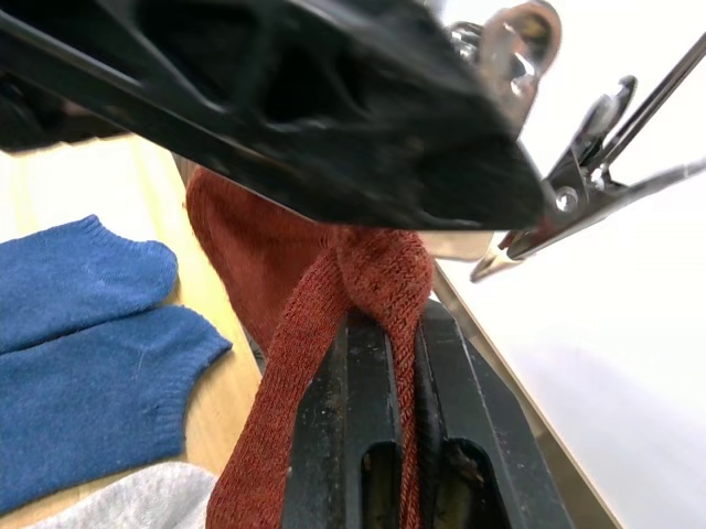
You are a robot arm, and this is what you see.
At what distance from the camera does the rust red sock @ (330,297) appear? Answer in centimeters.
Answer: 9.1 centimeters
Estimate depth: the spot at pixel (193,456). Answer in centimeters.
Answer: 23.4 centimeters
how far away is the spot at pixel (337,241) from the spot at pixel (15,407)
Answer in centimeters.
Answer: 23.4 centimeters
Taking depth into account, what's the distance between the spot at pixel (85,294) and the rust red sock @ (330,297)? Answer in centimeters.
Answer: 25.6 centimeters
